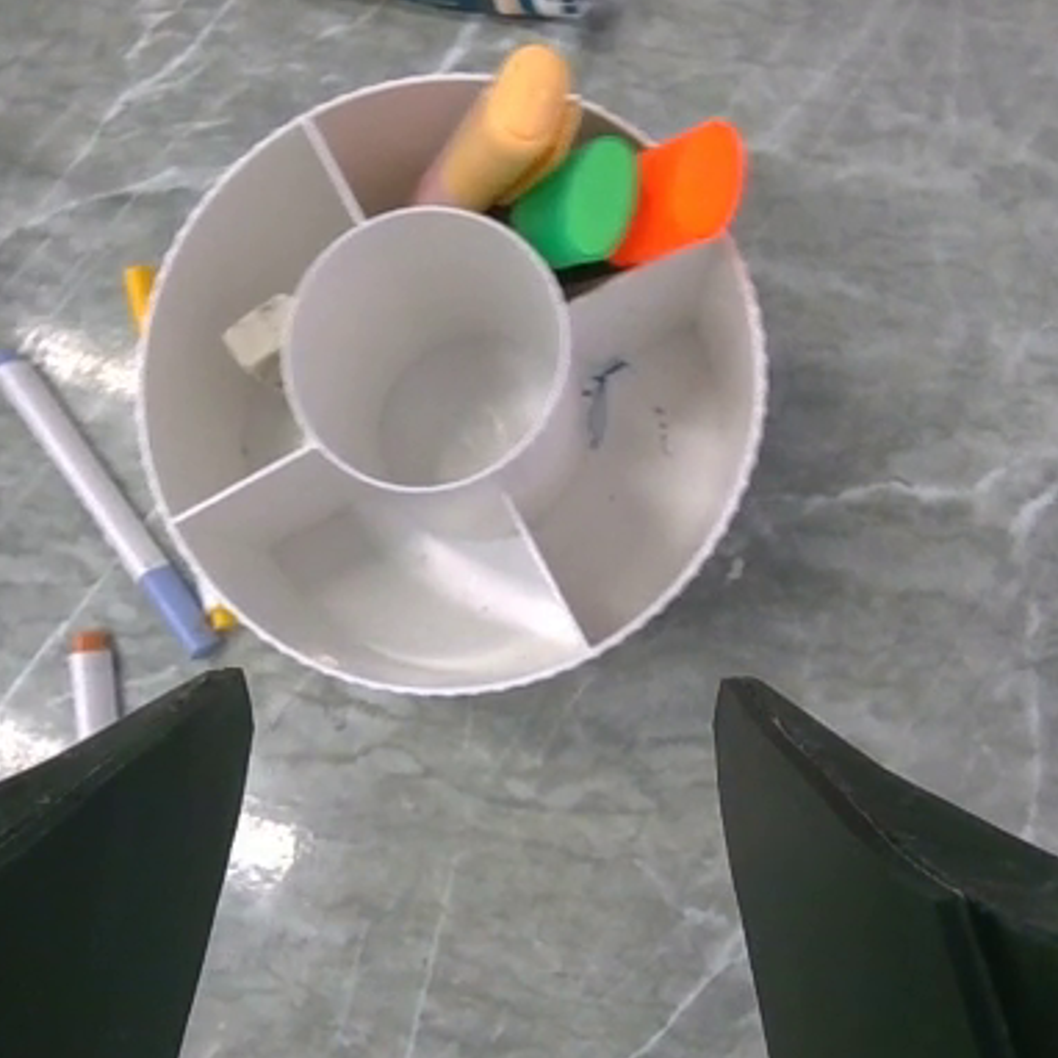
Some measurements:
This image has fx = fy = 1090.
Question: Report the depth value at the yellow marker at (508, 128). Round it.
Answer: ~22 cm

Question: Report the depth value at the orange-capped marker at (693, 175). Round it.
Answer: ~23 cm

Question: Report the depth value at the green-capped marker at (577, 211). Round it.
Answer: ~23 cm

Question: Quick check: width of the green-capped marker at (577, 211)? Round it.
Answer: ~3 cm

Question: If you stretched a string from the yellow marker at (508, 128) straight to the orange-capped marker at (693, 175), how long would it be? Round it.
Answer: ~4 cm

